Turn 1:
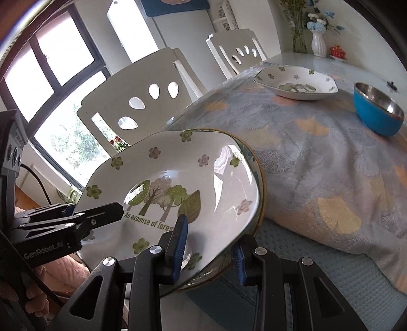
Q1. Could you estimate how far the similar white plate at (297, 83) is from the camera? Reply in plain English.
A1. The similar white plate at (297, 83) sits about 28.5 centimeters away.

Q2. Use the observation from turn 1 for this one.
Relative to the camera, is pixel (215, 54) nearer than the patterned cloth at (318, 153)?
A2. No

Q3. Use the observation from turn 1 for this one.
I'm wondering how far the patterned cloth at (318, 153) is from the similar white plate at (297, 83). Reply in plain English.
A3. Somewhere around 25.7 centimeters.

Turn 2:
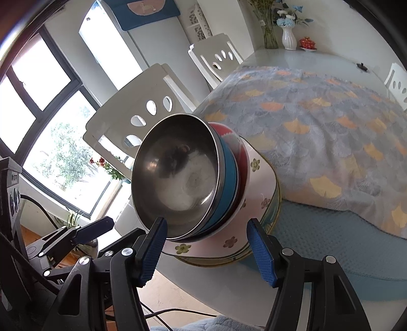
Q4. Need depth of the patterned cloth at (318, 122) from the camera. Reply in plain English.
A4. I'd estimate 25.3 centimeters.

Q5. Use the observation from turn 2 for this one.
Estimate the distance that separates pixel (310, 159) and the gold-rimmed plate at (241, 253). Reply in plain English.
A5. Best guess: 19.0 centimeters.

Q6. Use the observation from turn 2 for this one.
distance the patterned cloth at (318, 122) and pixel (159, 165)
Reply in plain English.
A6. They're about 32.3 centimeters apart.

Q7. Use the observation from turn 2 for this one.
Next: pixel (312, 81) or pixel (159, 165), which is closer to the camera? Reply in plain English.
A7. I'd say pixel (159, 165).

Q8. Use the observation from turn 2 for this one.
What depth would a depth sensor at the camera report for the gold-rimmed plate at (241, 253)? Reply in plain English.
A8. Estimated at 16.2 centimeters.

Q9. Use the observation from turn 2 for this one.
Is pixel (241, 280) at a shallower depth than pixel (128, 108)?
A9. Yes

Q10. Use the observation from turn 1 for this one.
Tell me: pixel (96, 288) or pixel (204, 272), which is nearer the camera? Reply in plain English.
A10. Pixel (96, 288) is in front.

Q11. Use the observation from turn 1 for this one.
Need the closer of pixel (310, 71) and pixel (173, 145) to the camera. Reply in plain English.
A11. Pixel (173, 145) is in front.

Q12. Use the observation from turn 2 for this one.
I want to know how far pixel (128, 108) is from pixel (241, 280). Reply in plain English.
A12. Roughly 47.8 centimeters.

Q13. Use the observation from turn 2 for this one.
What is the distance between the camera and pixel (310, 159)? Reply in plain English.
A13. It's about 21.9 centimeters away.

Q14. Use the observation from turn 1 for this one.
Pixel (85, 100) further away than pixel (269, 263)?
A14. Yes

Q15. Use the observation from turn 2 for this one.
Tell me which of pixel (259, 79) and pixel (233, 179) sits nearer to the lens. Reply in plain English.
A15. Pixel (233, 179) is closest.

